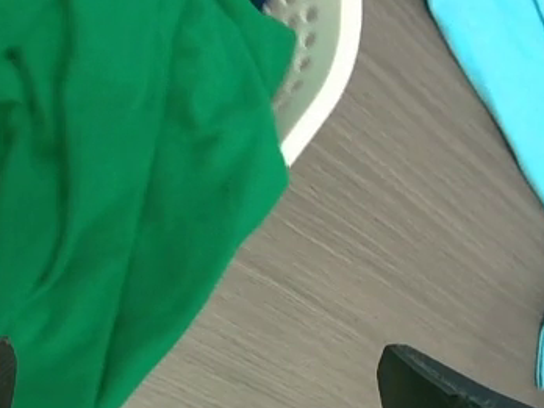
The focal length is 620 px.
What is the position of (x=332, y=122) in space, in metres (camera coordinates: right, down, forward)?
(0.036, -0.049, 0.390)

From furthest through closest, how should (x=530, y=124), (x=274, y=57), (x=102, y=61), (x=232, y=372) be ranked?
(x=530, y=124) > (x=232, y=372) > (x=274, y=57) > (x=102, y=61)

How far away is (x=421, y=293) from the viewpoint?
0.43 m

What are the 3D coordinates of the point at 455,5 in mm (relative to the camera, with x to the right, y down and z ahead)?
(122, -132, 442)

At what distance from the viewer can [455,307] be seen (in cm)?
44.8

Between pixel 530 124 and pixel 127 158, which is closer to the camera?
pixel 127 158

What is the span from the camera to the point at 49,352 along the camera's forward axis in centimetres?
19.3

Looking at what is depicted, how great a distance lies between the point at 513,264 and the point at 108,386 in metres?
0.37

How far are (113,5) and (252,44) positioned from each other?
0.08 meters

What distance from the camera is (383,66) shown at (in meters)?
0.41

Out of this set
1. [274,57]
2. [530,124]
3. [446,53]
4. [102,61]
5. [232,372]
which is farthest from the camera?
[530,124]

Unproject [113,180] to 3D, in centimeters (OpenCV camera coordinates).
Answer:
(-5.5, -0.8, 21.1)

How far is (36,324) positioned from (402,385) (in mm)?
120

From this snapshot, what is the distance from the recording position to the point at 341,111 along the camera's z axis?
394 millimetres

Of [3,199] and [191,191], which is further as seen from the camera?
[191,191]

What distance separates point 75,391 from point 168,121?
0.346 feet

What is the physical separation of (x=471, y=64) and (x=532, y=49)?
0.07 m

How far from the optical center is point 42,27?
0.19 m

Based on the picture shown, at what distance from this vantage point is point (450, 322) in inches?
17.58

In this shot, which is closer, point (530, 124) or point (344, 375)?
point (344, 375)

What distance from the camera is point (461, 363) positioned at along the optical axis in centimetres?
45.3

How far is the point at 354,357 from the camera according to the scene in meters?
0.40

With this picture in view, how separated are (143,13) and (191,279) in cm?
9.4
